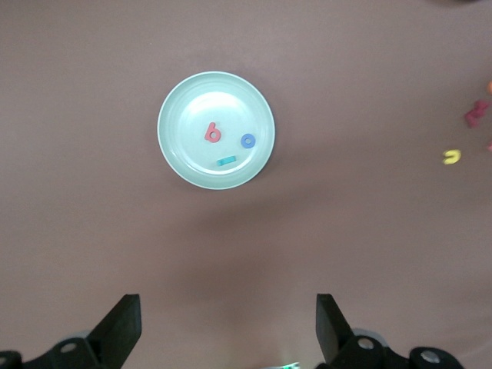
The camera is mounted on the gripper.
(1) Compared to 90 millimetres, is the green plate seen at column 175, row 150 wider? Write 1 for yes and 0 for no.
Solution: 1
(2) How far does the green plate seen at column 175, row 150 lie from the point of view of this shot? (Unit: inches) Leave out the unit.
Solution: 20.4
